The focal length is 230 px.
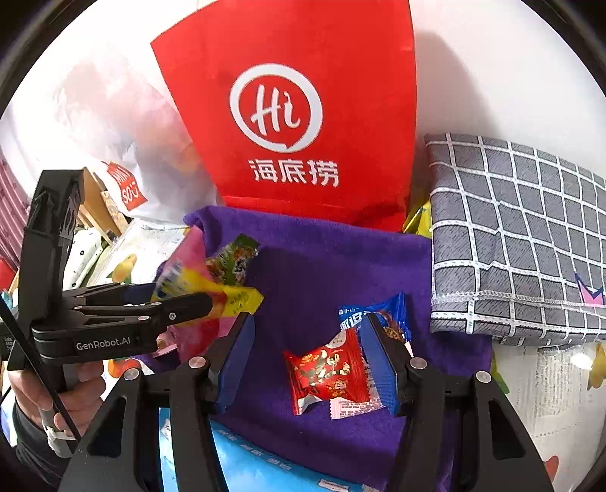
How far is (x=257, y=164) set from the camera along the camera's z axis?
218 mm

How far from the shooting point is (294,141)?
0.596 ft

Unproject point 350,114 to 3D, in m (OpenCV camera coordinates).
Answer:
(0.032, -0.106, 0.148)

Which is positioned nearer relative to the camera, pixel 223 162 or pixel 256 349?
pixel 256 349

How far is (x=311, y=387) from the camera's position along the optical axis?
146 millimetres

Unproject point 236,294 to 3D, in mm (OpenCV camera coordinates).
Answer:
(-62, 32, 195)

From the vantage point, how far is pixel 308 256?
9.94 inches

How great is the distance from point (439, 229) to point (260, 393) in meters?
0.212

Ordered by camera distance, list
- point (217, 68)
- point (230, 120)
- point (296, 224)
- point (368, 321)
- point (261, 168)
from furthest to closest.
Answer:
point (296, 224), point (261, 168), point (230, 120), point (217, 68), point (368, 321)

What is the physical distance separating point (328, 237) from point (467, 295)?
0.145 m

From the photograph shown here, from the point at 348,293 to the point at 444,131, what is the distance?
0.235 meters

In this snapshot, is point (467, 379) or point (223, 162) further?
point (223, 162)

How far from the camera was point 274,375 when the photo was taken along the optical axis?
18.3 centimetres

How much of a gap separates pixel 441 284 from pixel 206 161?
269 millimetres

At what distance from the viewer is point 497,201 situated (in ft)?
0.585

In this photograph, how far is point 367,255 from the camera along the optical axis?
229mm

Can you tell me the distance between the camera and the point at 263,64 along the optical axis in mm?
128

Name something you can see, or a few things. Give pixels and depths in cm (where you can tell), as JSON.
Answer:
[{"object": "purple towel", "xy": [333, 265], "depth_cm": 24.0}, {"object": "red snack", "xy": [330, 371], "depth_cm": 14.7}, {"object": "blue snack", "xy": [373, 314]}]
